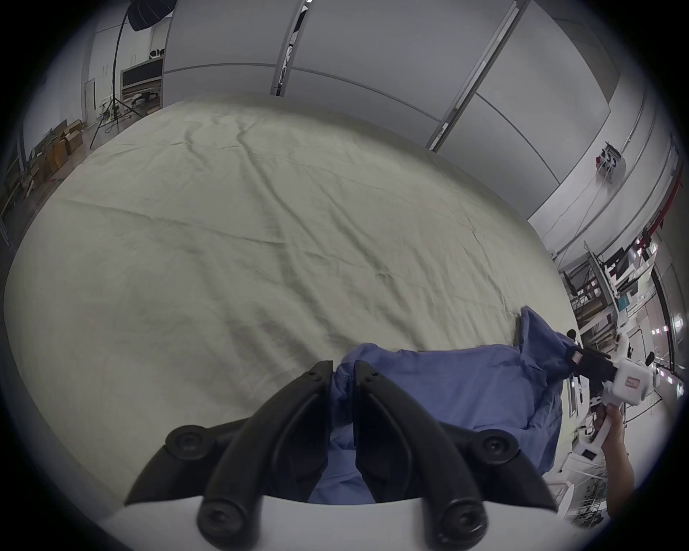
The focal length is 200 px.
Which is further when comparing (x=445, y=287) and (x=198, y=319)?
(x=445, y=287)

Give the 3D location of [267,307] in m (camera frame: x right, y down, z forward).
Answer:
(-0.075, 0.030, 0.188)

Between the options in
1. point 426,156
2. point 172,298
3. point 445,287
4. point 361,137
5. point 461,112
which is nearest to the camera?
point 172,298

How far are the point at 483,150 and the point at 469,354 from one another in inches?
56.62

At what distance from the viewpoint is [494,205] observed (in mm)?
674

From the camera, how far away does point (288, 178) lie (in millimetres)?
295

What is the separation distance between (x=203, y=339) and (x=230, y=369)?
3.7 centimetres

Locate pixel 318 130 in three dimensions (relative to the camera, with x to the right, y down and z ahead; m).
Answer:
(-0.071, -0.388, 0.450)

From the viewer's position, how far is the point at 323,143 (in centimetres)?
40.8

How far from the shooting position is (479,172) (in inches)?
44.30

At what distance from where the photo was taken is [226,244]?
0.204 meters

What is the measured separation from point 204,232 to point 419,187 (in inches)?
17.80

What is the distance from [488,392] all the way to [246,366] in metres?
0.298

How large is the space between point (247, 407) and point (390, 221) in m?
0.314

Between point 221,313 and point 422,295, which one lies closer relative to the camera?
point 221,313

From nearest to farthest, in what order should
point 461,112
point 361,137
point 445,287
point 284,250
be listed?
1. point 284,250
2. point 445,287
3. point 361,137
4. point 461,112

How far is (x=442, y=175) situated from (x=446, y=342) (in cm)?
57.4

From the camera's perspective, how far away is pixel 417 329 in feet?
0.762

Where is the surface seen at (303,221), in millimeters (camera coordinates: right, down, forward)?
(-55, -73, 258)

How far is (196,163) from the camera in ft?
0.822

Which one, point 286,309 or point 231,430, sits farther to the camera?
point 286,309

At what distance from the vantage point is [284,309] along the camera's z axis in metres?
0.193

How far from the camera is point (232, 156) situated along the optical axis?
0.934 feet
